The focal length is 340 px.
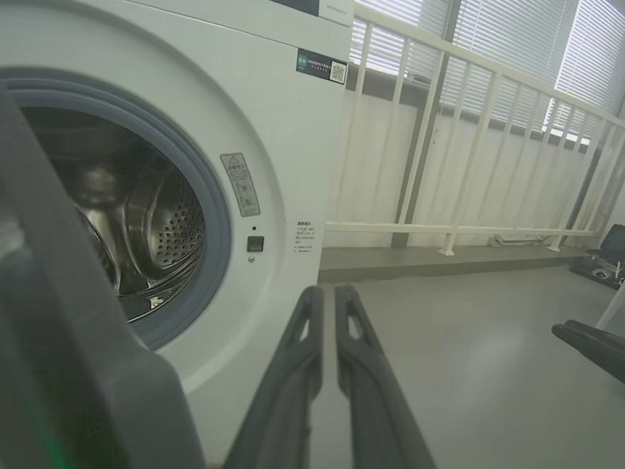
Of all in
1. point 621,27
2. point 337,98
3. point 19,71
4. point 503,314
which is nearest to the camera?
point 19,71

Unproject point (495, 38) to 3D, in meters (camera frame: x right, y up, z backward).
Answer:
(0.825, 0.884, -1.533)

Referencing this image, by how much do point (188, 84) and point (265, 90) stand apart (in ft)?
0.269

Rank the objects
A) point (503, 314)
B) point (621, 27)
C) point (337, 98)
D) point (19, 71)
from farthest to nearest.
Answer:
point (621, 27) > point (503, 314) > point (337, 98) > point (19, 71)

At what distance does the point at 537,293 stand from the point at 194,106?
1.788m

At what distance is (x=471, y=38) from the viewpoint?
4.887ft

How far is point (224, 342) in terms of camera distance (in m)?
0.505

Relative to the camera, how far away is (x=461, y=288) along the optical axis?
1569mm

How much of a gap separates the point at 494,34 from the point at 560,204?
1157mm

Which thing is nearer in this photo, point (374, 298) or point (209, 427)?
point (209, 427)

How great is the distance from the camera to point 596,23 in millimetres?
1718

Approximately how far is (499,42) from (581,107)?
71.2 cm

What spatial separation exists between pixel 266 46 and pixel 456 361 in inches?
40.39

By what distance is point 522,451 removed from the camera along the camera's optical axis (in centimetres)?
72.5

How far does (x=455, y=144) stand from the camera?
1644 millimetres

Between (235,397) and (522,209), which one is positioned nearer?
(235,397)

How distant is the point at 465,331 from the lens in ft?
4.019

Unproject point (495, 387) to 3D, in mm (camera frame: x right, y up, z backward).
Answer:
(533, -446, -938)

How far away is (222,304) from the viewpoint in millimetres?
488

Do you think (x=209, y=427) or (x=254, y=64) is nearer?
(x=254, y=64)

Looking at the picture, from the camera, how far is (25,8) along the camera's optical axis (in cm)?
31.5

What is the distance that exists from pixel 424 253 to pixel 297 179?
149.7 cm

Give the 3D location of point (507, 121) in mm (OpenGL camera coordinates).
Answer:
(975, 568, -1684)
